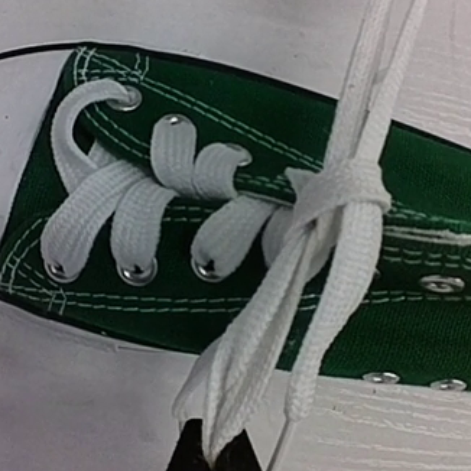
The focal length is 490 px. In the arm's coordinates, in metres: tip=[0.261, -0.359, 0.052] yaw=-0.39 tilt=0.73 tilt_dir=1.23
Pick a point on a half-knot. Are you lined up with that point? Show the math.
Half-knot: pixel (344, 191)
Spot straight below the gripper: (228, 398)
Offset right in the picture ≈ 0.023 m
Offset up in the picture ≈ 0.045 m
Picture right, in the arm's axes = (cos(yaw), sin(yaw)) = (cos(-0.39), sin(-0.39)) = (0.925, -0.380)
Picture up, in the arm's axes = (-sin(yaw), cos(yaw)) = (0.380, 0.925)
Move = offset right * picture right + offset up * picture up = 0.023 * (0.925, -0.380) + 0.045 * (0.380, 0.925) = (0.038, 0.033) m
Target = tip + move = (0.261, -0.359) + (0.038, 0.033) = (0.299, -0.326) m
Distance to move = sqrt(0.038^2 + 0.033^2) = 0.050 m
Lined up (within 0.02 m)? 0.050 >= 0.02, so no
